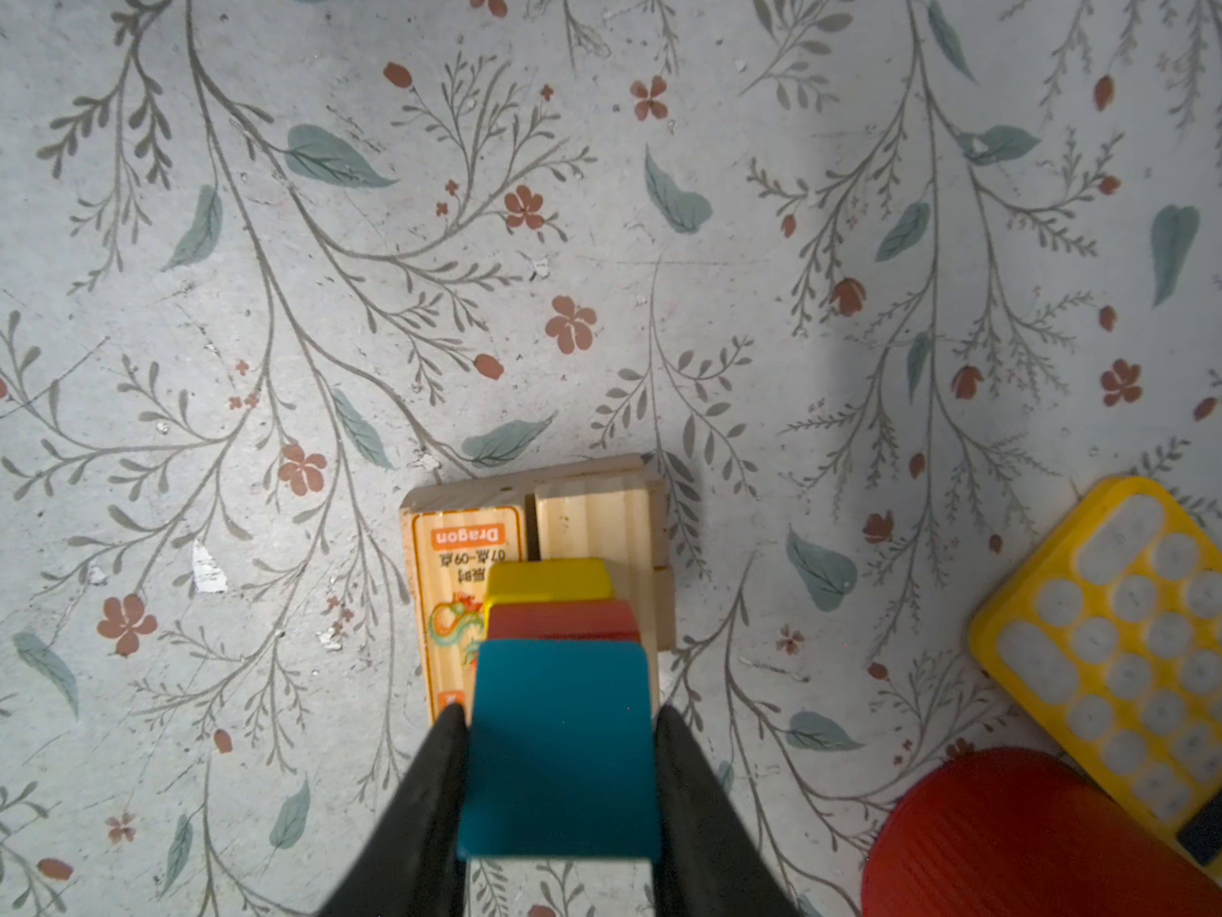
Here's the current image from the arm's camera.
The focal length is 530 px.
If only the right half of the picture were kept, would the yellow calculator be cropped out? Format: JSON
Answer: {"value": "no"}
Which side of the teal block at (x=561, y=793), right or left from the camera's view, can a gripper come in from sideways with no risk of bumping the yellow calculator? Format: JSON
Answer: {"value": "left"}
